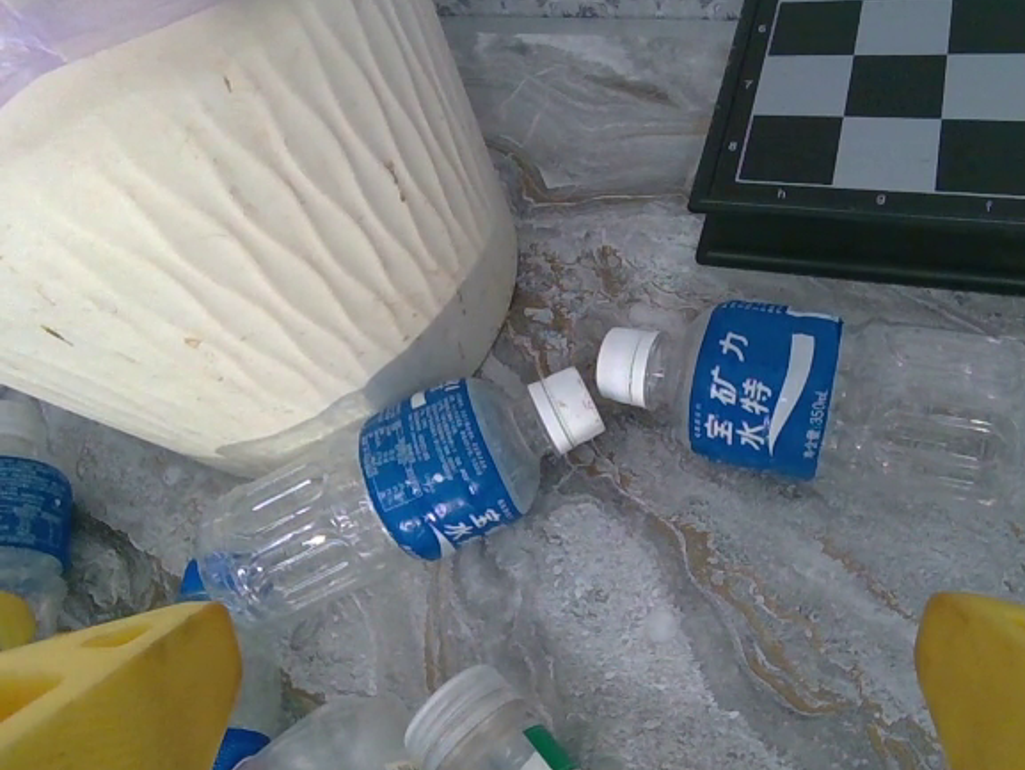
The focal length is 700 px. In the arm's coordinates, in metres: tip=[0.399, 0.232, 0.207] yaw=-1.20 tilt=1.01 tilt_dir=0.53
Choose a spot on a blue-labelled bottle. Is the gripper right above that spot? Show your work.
Blue-labelled bottle: pixel (913, 413)
Where the gripper would land: (706, 731)
Offset right in the picture ≈ 0.081 m
Offset up in the picture ≈ 0.084 m
Picture right, in the arm's axes = (cos(yaw), sin(yaw)) = (cos(-1.20), sin(-1.20)) = (0.362, -0.932)
Picture up, in the arm's axes = (-sin(yaw), cos(yaw)) = (0.932, 0.362)
Move = offset right * picture right + offset up * picture up = 0.081 * (0.362, -0.932) + 0.084 * (0.932, 0.362) = (0.108, -0.045) m
New position = tip + move = (0.399, 0.232) + (0.108, -0.045) = (0.507, 0.187) m
Distance to move = sqrt(0.108^2 + (-0.045)^2) = 0.117 m
Lined up (within 0.02 m)? 0.117 >= 0.02, so no
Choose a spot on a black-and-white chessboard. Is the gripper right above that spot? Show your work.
Black-and-white chessboard: pixel (926, 116)
Where the gripper would land: (706, 731)
Offset right in the picture ≈ 0.126 m
Offset up in the picture ≈ 0.229 m
Picture right, in the arm's axes = (cos(yaw), sin(yaw)) = (cos(-1.20), sin(-1.20)) = (0.362, -0.932)
Picture up, in the arm's axes = (-sin(yaw), cos(yaw)) = (0.932, 0.362)
Move = offset right * picture right + offset up * picture up = 0.126 * (0.362, -0.932) + 0.229 * (0.932, 0.362) = (0.259, -0.035) m
New position = tip + move = (0.399, 0.232) + (0.259, -0.035) = (0.658, 0.197) m
Distance to move = sqrt(0.259^2 + (-0.035)^2) = 0.261 m
Lined up (within 0.02 m)? 0.261 >= 0.02, so no
